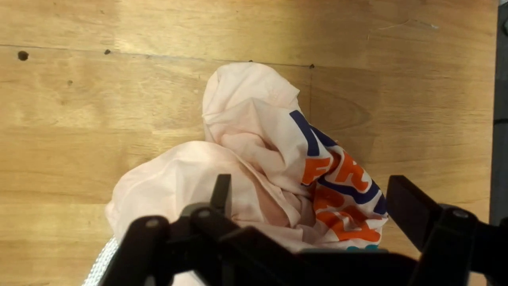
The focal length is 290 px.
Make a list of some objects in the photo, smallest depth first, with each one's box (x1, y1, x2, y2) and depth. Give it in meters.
1. light pink cloth: [106, 63, 387, 251]; 0.259 m
2. white woven strap: [82, 237, 118, 286]; 0.295 m

